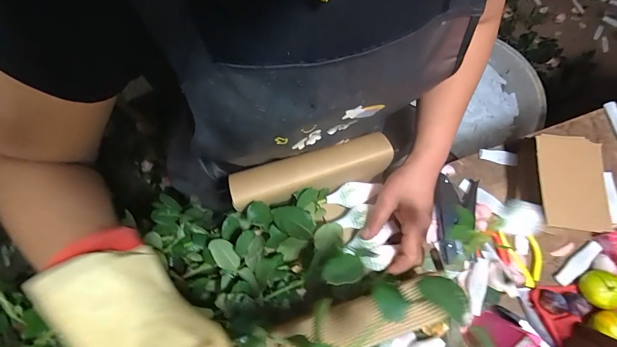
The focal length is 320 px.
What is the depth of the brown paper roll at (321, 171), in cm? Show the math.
Edges: (231, 196), (393, 150)
Real size ≈ 22.8 cm
Apparent size = √((393 − 231)² + (196 − 150)²) = 168 px
Depth = focal length × real size / apparent size = 320 × 22.8 / 168 = 43.4 cm
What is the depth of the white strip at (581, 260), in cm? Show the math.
Edges: (557, 282), (600, 244)
Real size ≈ 9.4 cm
Apparent size = √((600 − 557)² + (282 − 244)²) = 57 px
Depth = focal length × real size / apparent size = 320 × 9.4 / 57 = 52.8 cm
